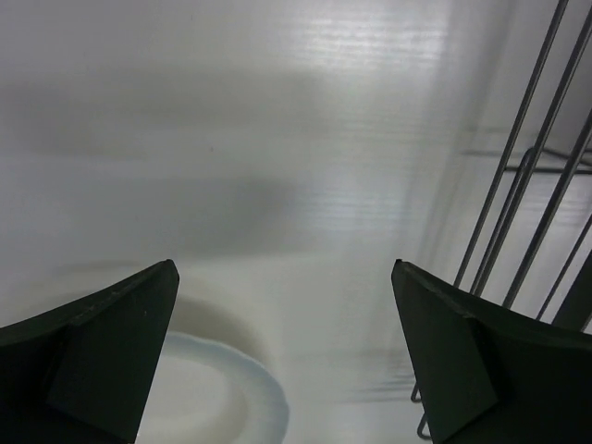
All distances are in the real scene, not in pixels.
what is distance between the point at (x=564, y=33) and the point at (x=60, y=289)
The distance is about 30.6 centimetres.

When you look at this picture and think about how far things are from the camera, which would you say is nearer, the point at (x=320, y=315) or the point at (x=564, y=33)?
Should be the point at (x=564, y=33).

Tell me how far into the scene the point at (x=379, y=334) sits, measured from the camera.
Around 26.6 centimetres.

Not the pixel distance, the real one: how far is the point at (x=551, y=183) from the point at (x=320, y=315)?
My estimate is 16.8 centimetres.

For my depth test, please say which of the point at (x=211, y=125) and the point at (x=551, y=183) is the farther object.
The point at (x=551, y=183) is more distant.

